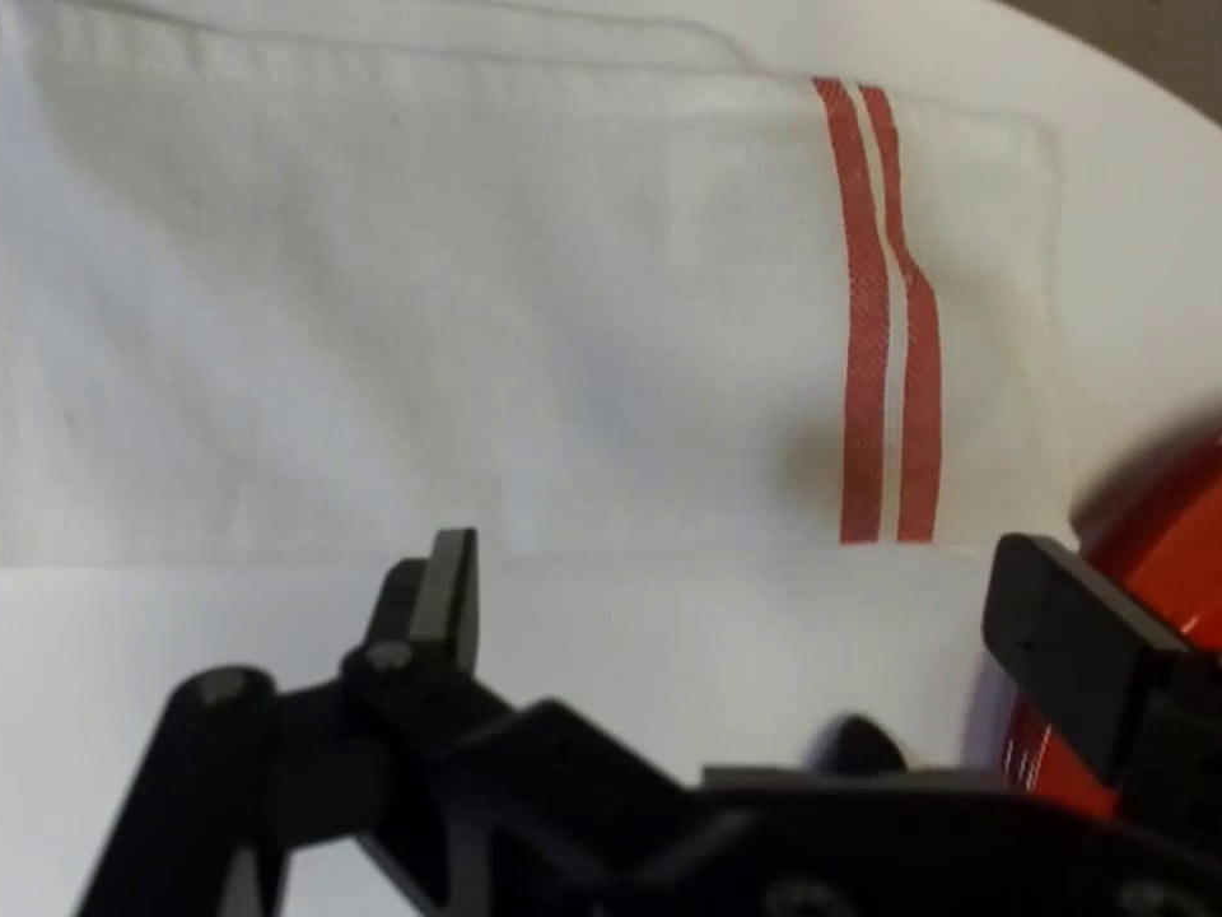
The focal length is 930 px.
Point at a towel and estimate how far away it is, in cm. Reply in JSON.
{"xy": [227, 294], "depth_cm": 23.3}
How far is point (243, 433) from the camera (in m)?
0.236
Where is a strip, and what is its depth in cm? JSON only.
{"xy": [866, 259], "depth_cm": 26.5}
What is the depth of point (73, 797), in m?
0.232
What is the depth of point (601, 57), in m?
0.247
